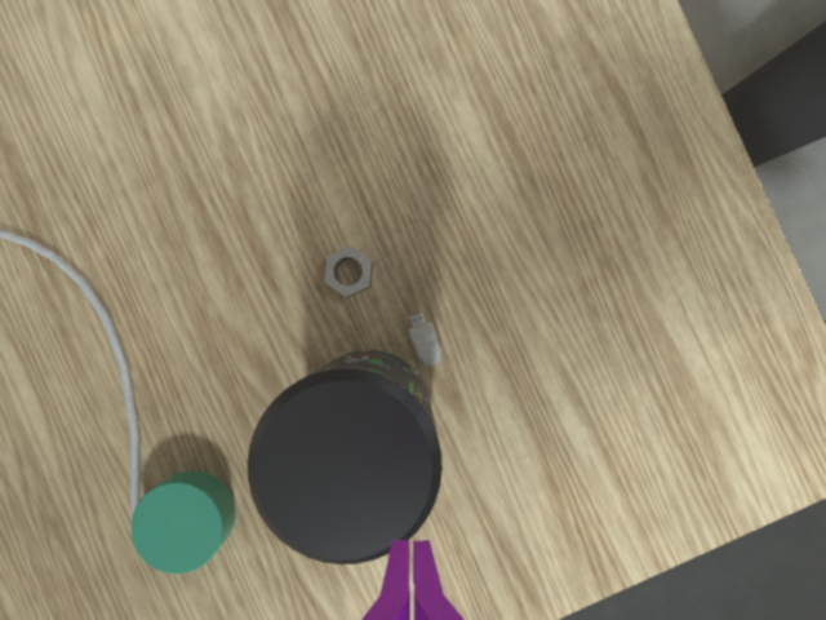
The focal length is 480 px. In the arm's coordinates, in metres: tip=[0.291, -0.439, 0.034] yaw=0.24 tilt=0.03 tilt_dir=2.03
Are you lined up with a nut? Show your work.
Nut: at (336, 264)
Where the gripper would land: (411, 503)
Offset right in the picture ~ -0.042 m
Offset up in the picture ~ 0.100 m
Picture right, in the arm's axes = (cos(yaw), sin(yaw)) = (cos(0.24), sin(0.24)) = (0.971, 0.238)
Picture up, in the arm's axes = (-sin(yaw), cos(yaw)) = (-0.238, 0.971)
Move = offset right * picture right + offset up * picture up = -0.042 * (0.971, 0.238) + 0.100 * (-0.238, 0.971) = (-0.065, 0.087) m
Goal = tip + move = (0.291, -0.439) + (-0.065, 0.087) = (0.226, -0.352) m
Length of the move = sqrt((-0.065)**2 + 0.087**2) = 0.109 m
Lined up (within 0.02 m)? 0.109 >= 0.02, so no
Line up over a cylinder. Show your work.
Cylinder: at (182, 522)
Where the gripper would land: (411, 503)
Offset right in the picture ~ -0.128 m
Offset up in the picture ~ -0.044 m
Picture right, in the arm's axes = (cos(yaw), sin(yaw)) = (cos(0.24), sin(0.24)) = (0.971, 0.238)
Picture up, in the arm's axes = (-sin(yaw), cos(yaw)) = (-0.238, 0.971)
Move = offset right * picture right + offset up * picture up = -0.128 * (0.971, 0.238) + (-0.044) * (-0.238, 0.971) = (-0.114, -0.073) m
Goal = tip + move = (0.291, -0.439) + (-0.114, -0.073) = (0.177, -0.512) m
Length of the move = sqrt((-0.114)**2 + (-0.073)**2) = 0.135 m
Lined up to begin with (within 0.02 m)? 0.135 >= 0.02, so no
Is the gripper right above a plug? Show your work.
Plug: at (425, 340)
Where the gripper would land: (411, 503)
Offset right in the picture ~ 0.008 m
Offset up in the picture ~ 0.055 m
Picture right, in the arm's axes = (cos(yaw), sin(yaw)) = (cos(0.24), sin(0.24)) = (0.971, 0.238)
Picture up, in the arm's axes = (-sin(yaw), cos(yaw)) = (-0.238, 0.971)
Move = offset right * picture right + offset up * picture up = 0.008 * (0.971, 0.238) + 0.055 * (-0.238, 0.971) = (-0.005, 0.055) m
Goal = tip + move = (0.291, -0.439) + (-0.005, 0.055) = (0.286, -0.384) m
Length of the move = sqrt((-0.005)**2 + 0.055**2) = 0.055 m
Lined up (within 0.02 m)? 0.055 >= 0.02, so no
